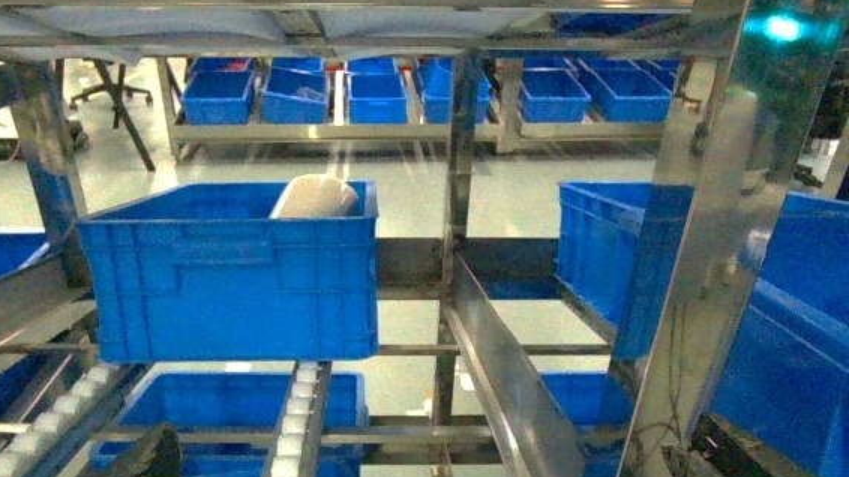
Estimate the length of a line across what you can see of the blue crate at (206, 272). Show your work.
Real size ≈ 29.9 cm
Opposite edges: (94, 274), (374, 270)
Apparent size = √((374 - 94)² + (274 - 270)²) = 280 px
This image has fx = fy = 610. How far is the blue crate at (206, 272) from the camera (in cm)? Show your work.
Depth = focal length · real size / apparent size = 610 · 29.9 / 280 = 65.1 cm
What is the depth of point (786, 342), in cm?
36.0
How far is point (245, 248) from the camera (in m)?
0.63
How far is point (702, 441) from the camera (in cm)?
10.4
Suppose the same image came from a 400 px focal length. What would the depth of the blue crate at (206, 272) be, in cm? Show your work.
Depth = focal length · real size / apparent size = 400 · 29.9 / 280 = 42.7 cm
